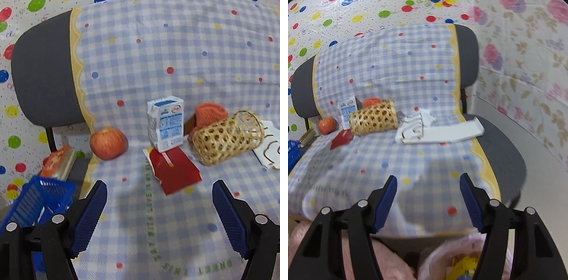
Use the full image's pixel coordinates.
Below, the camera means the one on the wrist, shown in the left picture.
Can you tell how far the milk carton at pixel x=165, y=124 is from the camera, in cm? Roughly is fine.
about 36 cm
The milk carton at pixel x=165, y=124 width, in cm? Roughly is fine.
about 8 cm
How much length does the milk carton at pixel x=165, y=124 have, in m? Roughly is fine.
about 0.12 m
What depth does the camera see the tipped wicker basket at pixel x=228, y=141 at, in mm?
about 295 mm
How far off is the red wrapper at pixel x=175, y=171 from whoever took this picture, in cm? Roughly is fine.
about 33 cm
